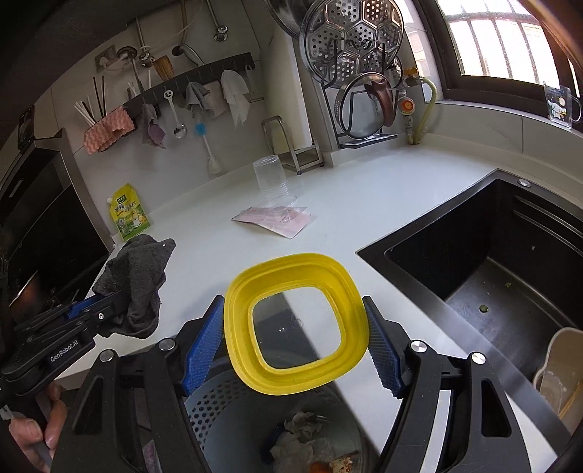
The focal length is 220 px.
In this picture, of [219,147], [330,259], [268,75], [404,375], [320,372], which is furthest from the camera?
[219,147]

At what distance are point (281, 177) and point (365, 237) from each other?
0.209 meters

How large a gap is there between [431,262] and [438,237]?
3.9cm

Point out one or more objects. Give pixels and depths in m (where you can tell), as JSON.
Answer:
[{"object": "yellow square lid", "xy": [295, 323], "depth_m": 0.202}, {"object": "black sink", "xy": [491, 273]}, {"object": "grey perforated bin", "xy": [218, 404], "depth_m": 0.268}]

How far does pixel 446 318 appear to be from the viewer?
0.151m

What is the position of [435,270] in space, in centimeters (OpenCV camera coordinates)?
(22.3, 3.4, 29.7)

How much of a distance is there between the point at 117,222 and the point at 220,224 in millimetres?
498

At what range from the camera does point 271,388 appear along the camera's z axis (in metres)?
0.095

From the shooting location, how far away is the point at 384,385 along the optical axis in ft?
0.234

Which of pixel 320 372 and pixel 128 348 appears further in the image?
pixel 128 348

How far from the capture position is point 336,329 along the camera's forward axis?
18.2 cm

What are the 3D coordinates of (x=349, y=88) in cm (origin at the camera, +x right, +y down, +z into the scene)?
(12.4, -35.3, 39.1)

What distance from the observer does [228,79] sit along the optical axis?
512 mm

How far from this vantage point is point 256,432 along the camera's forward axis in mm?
328

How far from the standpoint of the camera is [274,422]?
1.151 ft

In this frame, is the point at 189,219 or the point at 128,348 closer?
the point at 128,348

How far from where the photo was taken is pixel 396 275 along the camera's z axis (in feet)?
0.686

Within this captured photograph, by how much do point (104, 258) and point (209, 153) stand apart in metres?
0.526
